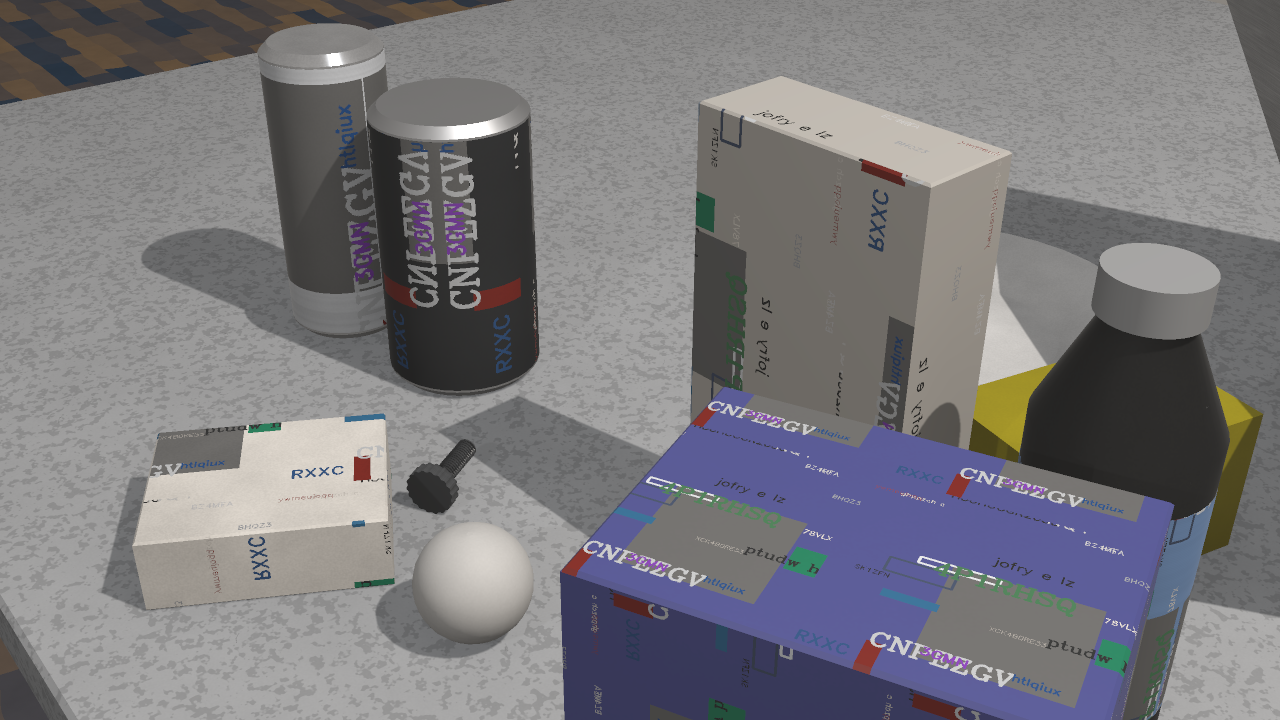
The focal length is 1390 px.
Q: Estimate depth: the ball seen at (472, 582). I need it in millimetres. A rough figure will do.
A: Roughly 438 millimeters.
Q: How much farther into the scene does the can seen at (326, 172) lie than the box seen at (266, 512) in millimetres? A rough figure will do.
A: 120 millimeters farther.
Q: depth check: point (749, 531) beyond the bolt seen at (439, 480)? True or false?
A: False
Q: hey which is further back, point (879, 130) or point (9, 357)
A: The farther one is point (9, 357).
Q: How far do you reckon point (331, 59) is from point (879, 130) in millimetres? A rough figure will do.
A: That's roughly 265 millimeters.
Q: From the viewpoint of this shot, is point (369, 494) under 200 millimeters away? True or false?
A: False
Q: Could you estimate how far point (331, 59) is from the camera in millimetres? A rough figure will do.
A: Around 574 millimeters.
